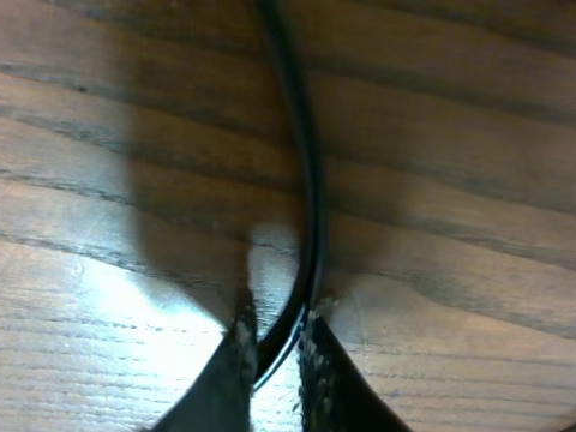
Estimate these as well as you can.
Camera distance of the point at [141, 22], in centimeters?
6.9 cm
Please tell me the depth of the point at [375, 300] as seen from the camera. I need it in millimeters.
99 mm
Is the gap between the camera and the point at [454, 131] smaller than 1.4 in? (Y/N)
N
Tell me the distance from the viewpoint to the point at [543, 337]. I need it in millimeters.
108 mm
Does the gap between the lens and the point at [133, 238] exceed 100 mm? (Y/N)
N
